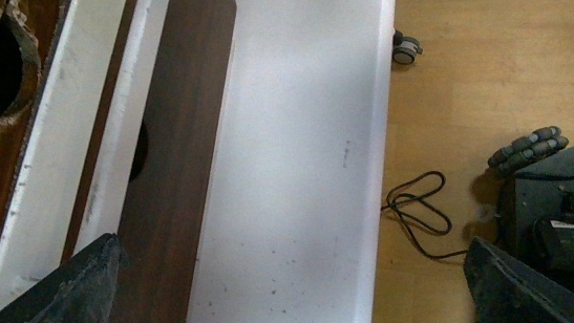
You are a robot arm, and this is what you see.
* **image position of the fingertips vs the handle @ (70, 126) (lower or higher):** lower
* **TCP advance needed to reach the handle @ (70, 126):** 8 centimeters
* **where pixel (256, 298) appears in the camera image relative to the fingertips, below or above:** below
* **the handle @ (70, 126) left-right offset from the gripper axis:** left: 8 centimeters
